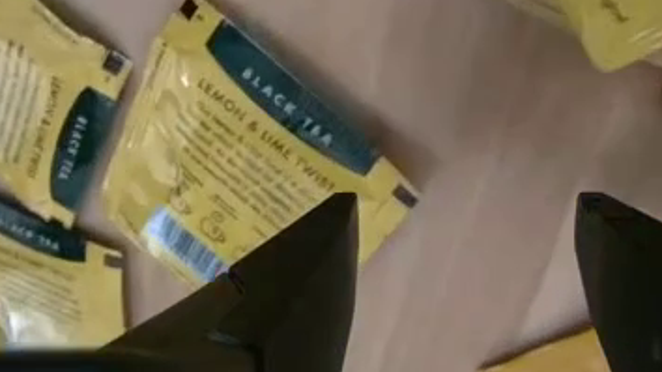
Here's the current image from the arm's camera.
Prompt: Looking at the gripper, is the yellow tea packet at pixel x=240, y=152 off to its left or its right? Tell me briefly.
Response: Easy: left.

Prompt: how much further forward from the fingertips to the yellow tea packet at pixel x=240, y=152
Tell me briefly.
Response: 30 millimetres or so.

